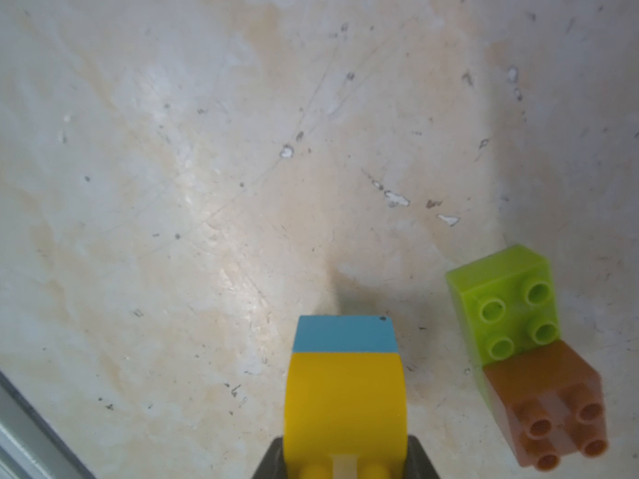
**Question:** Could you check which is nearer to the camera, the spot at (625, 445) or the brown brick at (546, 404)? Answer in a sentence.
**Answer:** The brown brick at (546, 404) is closer.

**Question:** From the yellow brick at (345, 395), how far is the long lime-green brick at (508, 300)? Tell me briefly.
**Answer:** ~6.9 centimeters

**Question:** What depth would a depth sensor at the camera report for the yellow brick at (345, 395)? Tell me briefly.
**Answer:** Depth: 8.0 centimeters.

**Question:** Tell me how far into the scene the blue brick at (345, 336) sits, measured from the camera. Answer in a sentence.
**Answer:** I'd estimate 9.5 centimeters.

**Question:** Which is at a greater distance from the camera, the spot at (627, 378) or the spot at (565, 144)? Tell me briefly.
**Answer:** Probably the spot at (627, 378).

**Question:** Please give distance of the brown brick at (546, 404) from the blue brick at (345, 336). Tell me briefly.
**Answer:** roughly 7.4 centimeters

